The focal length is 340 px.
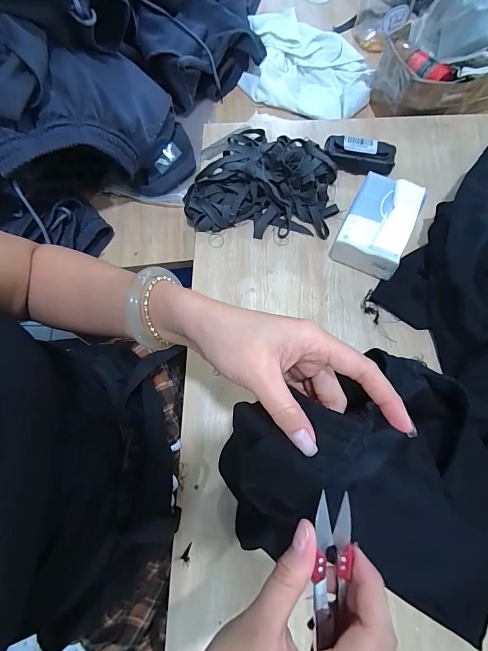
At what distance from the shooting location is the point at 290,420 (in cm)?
21.2

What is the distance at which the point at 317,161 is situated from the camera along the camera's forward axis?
489 mm

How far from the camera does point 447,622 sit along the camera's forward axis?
0.353 meters

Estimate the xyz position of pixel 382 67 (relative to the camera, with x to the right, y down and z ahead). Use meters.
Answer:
(0.233, -0.431, 0.566)

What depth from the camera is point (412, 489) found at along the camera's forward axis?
343 mm

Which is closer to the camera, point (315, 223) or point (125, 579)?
point (125, 579)

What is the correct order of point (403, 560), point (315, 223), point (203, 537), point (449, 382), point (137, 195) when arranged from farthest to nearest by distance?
point (137, 195)
point (315, 223)
point (203, 537)
point (449, 382)
point (403, 560)

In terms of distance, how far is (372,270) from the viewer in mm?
470

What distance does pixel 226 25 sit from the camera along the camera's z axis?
61.8cm

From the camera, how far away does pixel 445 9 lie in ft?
1.679

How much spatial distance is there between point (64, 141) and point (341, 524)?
51.0cm

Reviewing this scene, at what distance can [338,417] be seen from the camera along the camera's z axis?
0.722 feet

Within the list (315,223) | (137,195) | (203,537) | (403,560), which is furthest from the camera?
(137,195)

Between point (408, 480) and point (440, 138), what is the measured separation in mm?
518

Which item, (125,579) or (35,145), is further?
(35,145)

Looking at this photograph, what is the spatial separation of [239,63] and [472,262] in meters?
0.542

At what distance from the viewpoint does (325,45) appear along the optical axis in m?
0.631

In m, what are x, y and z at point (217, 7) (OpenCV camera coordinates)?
(-0.049, -0.583, 0.619)

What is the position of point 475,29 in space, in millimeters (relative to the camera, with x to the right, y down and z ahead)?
(346, -442, 505)

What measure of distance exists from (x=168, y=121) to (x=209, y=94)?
14.4cm

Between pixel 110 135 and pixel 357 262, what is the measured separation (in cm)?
38.6

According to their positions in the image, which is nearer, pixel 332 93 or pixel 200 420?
pixel 200 420

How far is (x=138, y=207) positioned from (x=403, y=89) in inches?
18.67
